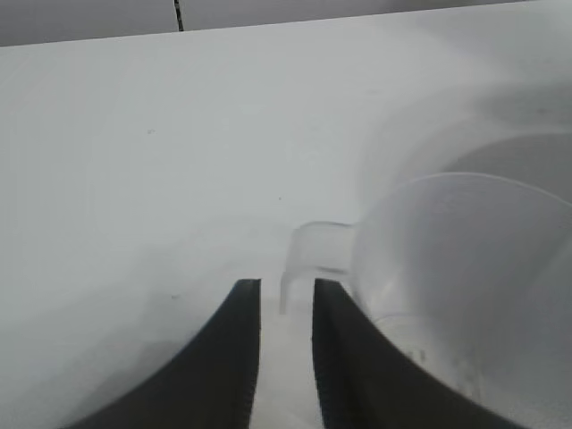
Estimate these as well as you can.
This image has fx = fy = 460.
Q: Where along the depth axis is pixel (222, 187), counting from the camera? Round it.
A: 0.25 m
Q: Which of the two, pixel (210, 383) or pixel (68, 395), is further from the camera?
A: pixel (68, 395)
Q: What distance separates pixel (528, 15) from the camera? Round it.
A: 0.38 m
